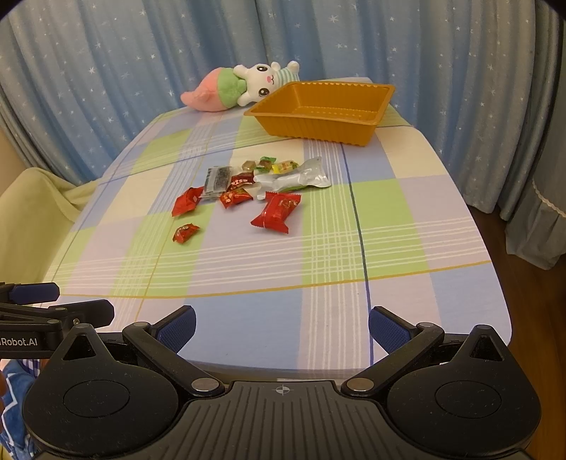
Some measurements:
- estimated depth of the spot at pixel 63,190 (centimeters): 110.6
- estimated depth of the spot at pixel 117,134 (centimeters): 97.7
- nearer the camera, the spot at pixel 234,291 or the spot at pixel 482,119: spot at pixel 234,291
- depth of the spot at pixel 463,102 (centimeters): 82.1
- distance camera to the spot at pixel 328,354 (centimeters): 24.1
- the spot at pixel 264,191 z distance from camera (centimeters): 40.8
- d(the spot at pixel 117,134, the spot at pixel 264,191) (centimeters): 102.4
